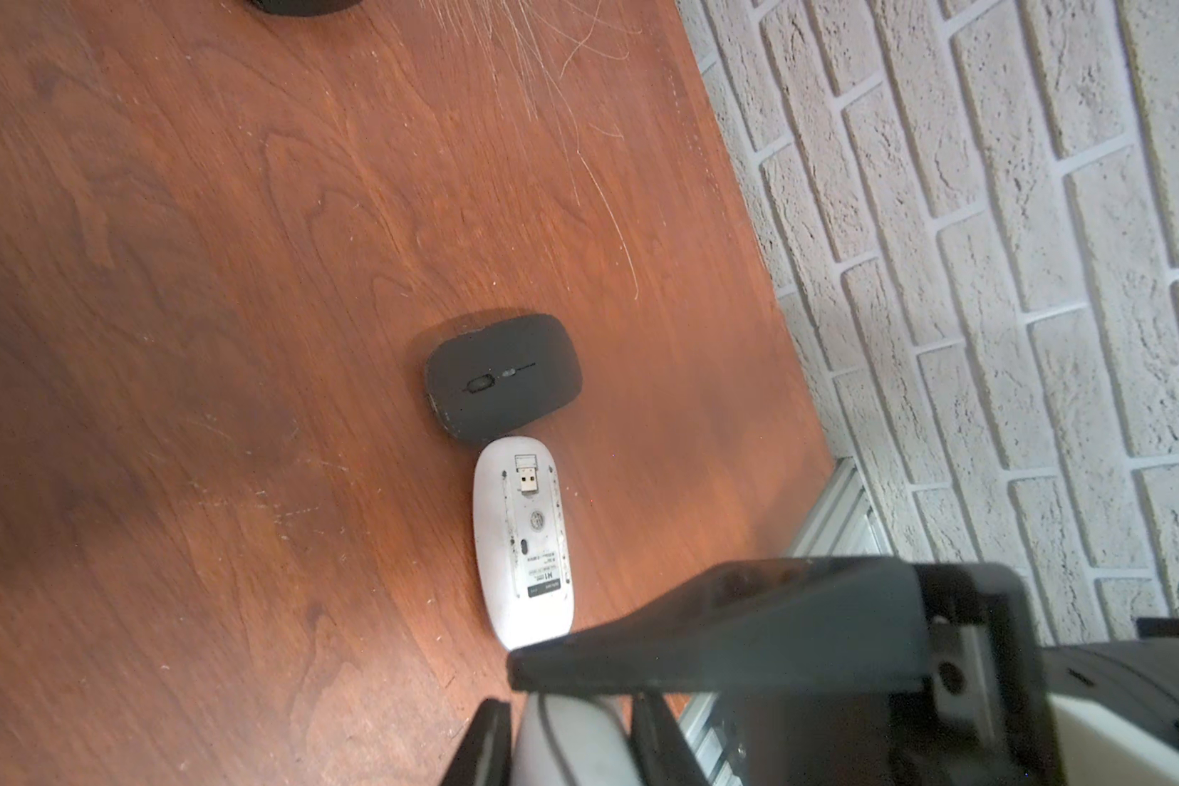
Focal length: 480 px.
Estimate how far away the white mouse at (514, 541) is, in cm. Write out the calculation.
True span ≈ 5.2 cm
Opposite edges: (476, 547), (565, 535)
Apparent span = √((565 - 476)² + (547 - 535)²) = 90 px
Depth = focal length · true span / apparent span = 480 · 5.2 / 90 = 27.7 cm
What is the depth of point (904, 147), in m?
0.473
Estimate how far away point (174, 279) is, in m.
0.200
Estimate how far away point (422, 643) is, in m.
0.243
